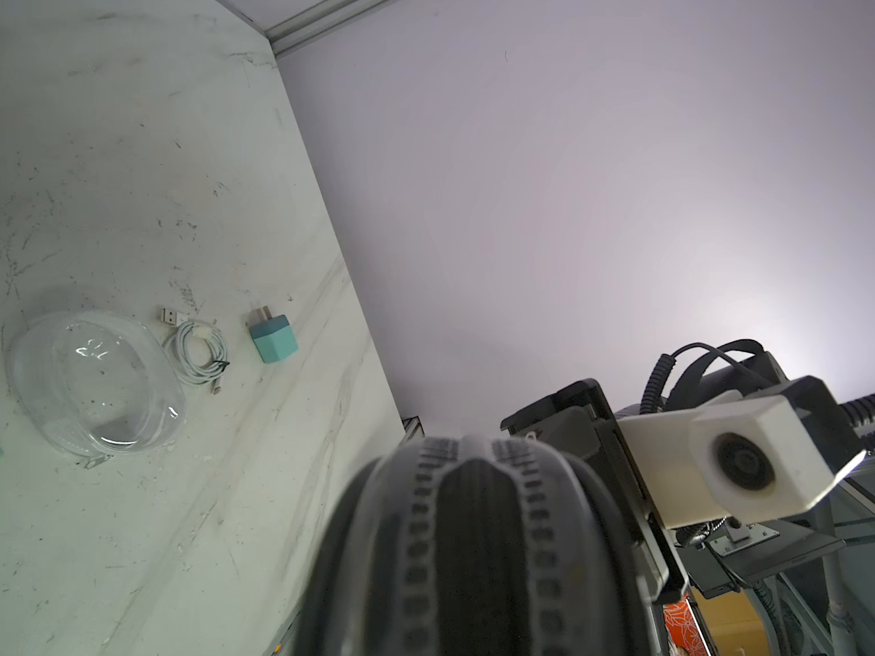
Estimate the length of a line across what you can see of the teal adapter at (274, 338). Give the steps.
True size ≈ 7.0 cm
Edges: (260, 310), (284, 358)
Apparent size = √((284 - 260)² + (358 - 310)²) = 54 px
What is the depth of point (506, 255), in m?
0.75
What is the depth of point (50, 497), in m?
0.25
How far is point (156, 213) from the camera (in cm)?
37.9
